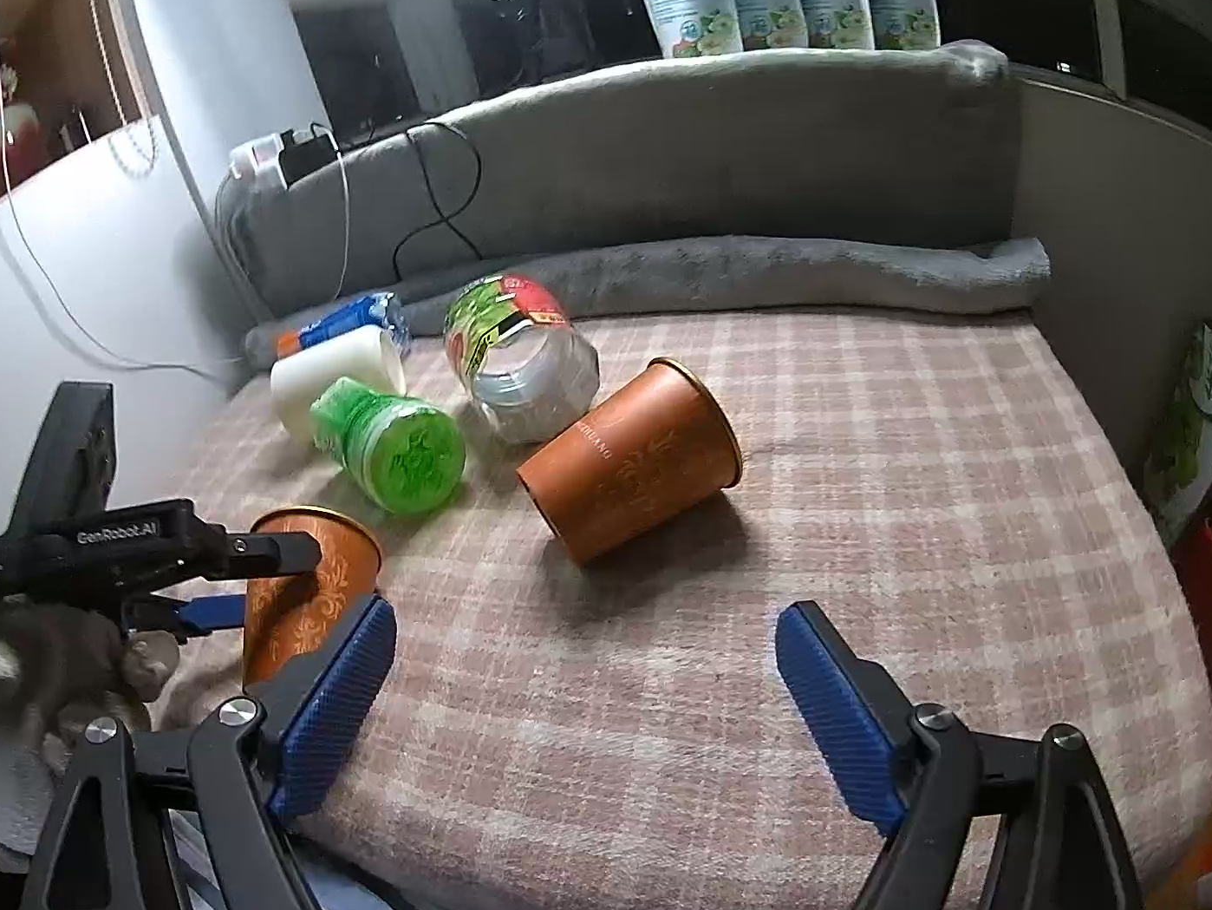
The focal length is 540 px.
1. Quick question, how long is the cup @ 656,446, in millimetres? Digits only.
85
